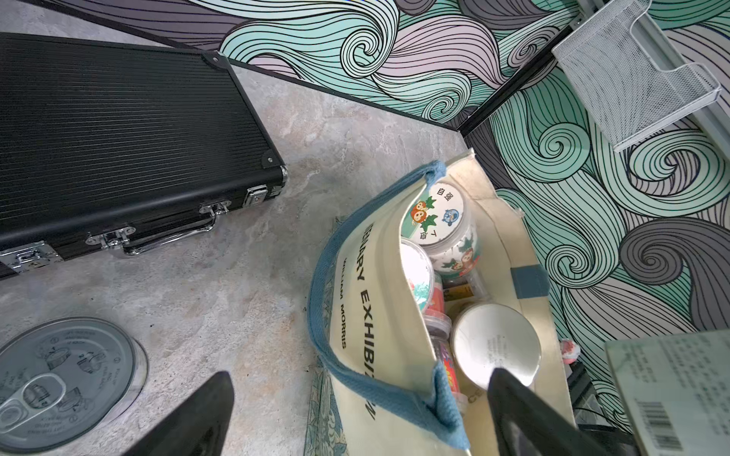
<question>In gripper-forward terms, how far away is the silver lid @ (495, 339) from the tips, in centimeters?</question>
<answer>13.4 centimeters</answer>
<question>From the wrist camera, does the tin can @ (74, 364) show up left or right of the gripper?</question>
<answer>left</answer>
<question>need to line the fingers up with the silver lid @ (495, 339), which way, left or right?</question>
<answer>right</answer>
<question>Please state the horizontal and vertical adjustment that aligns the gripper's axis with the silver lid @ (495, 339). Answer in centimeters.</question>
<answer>right: 14.5 centimeters; down: 13.2 centimeters</answer>
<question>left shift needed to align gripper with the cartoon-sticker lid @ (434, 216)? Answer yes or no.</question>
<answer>no</answer>
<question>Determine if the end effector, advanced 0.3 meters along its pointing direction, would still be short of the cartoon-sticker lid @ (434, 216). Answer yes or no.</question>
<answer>no</answer>
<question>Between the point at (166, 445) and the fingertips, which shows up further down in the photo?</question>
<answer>the point at (166, 445)</answer>
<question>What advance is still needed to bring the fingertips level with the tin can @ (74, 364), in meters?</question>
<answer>0.054 meters</answer>
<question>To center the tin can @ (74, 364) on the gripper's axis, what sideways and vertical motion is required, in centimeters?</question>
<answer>left: 19.3 centimeters; down: 6.4 centimeters</answer>
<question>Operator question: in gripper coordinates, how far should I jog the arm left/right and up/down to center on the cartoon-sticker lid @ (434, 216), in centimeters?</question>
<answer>right: 8.2 centimeters; down: 2.4 centimeters</answer>
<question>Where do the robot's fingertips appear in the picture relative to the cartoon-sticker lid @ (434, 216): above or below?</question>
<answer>below</answer>
